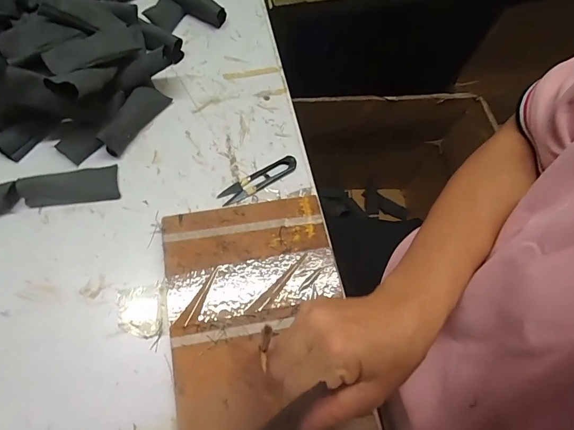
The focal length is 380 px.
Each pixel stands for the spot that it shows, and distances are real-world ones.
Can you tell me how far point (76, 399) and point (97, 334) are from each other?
6.0cm

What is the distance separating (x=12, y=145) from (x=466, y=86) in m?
0.960

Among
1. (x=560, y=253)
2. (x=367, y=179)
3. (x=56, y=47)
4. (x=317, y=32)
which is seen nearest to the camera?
(x=560, y=253)

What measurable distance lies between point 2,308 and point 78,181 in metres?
0.154

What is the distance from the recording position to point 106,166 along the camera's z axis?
433mm

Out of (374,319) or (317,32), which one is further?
(317,32)

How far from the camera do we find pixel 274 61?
0.518 m

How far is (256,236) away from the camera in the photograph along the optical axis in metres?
0.409

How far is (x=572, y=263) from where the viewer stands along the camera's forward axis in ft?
0.743

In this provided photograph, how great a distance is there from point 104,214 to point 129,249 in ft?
0.178

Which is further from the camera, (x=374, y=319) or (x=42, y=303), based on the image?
(x=42, y=303)

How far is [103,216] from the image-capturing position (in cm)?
41.3

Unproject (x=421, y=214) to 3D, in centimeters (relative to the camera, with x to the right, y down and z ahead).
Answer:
(41.2, -0.1, 121.5)

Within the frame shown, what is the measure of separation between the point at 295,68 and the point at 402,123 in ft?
1.144

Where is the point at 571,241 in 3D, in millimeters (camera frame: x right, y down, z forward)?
(159, 15, 229)

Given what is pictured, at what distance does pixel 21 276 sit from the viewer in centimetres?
37.8

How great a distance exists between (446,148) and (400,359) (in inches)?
35.27

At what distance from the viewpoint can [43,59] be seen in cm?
38.8

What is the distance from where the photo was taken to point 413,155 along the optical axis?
112.0 centimetres

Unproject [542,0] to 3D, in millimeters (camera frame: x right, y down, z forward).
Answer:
(470, -397, 746)

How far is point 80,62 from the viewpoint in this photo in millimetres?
402

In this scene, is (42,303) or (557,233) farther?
(42,303)

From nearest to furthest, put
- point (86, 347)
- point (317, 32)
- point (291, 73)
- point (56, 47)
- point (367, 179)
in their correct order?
1. point (86, 347)
2. point (56, 47)
3. point (317, 32)
4. point (291, 73)
5. point (367, 179)
